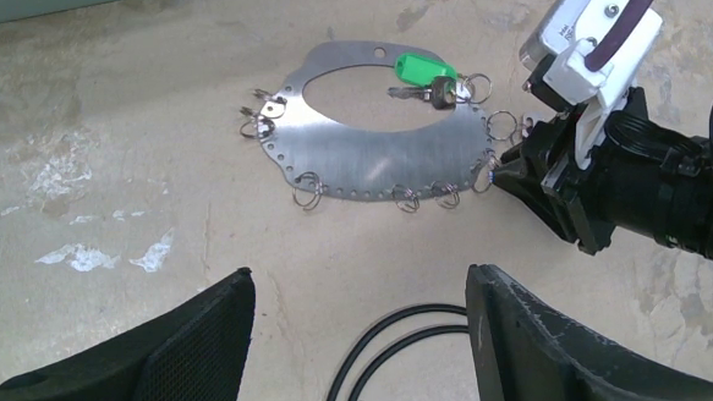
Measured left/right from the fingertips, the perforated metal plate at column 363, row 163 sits 0.5 inches to the left.
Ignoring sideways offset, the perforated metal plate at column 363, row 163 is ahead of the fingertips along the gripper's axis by 7.0 inches.
